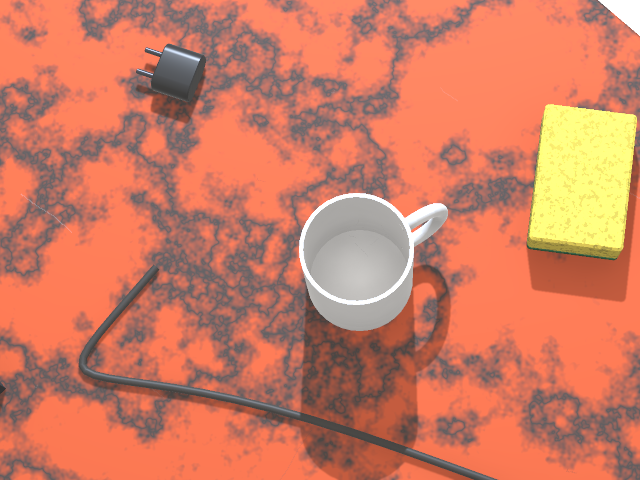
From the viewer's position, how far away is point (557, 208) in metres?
1.218

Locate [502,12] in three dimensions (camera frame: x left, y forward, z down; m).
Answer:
(-0.147, 1.293, -0.183)

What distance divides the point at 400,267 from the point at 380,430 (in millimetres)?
127

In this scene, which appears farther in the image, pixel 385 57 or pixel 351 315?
pixel 385 57

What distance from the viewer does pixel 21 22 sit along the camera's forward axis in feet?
4.301

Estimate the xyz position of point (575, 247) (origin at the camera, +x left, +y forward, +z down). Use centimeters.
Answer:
(-19.4, 121.9, 0.6)

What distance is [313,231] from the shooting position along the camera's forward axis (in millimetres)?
1183

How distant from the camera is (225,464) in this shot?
1218 mm

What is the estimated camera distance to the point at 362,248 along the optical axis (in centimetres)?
124.9

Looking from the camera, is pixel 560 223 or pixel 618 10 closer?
pixel 560 223

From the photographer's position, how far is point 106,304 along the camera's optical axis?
125.2 centimetres

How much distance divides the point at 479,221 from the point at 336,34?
192 mm

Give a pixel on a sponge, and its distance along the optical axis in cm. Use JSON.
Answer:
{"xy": [582, 182], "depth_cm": 122.2}

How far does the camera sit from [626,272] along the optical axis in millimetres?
1238

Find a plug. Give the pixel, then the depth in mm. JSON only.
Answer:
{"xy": [176, 71], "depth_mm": 1270}

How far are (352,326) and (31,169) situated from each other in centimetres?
28.8

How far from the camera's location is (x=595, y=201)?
1218 millimetres

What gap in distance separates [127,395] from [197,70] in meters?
0.261

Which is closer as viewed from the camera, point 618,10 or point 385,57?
point 385,57
